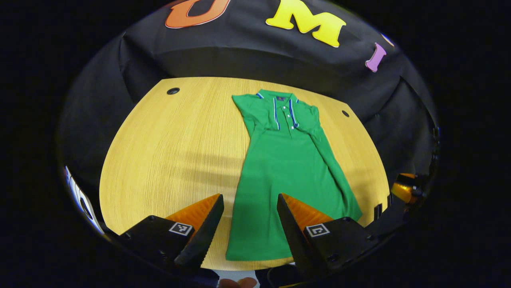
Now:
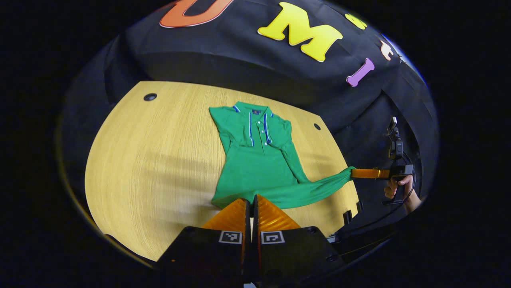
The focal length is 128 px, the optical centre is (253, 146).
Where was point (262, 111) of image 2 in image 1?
[287, 97]
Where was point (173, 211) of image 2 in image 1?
[190, 196]
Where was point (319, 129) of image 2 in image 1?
[348, 116]
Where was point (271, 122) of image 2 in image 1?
[297, 107]
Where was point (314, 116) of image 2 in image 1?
[341, 103]
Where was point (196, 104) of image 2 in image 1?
[219, 93]
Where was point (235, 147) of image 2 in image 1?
[260, 129]
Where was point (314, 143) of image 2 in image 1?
[344, 130]
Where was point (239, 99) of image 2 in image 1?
[262, 87]
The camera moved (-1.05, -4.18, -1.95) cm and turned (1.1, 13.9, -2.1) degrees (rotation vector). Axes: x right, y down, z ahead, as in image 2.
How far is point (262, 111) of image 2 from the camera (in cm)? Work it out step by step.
Same point in image 1: (287, 97)
Lens distortion: too large to triangulate
Depth: about 50.3 cm
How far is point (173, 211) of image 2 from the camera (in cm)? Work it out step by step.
Same point in image 1: (190, 196)
Lens distortion: too large to triangulate
Depth: about 18.4 cm
